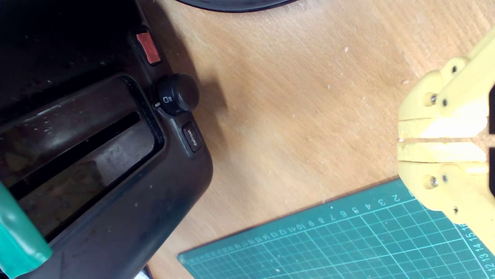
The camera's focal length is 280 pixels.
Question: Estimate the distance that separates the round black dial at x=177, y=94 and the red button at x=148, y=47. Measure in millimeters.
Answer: About 54 mm.

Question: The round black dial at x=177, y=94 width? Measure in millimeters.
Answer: About 37 mm.

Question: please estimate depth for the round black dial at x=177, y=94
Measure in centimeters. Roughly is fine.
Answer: About 25 cm.

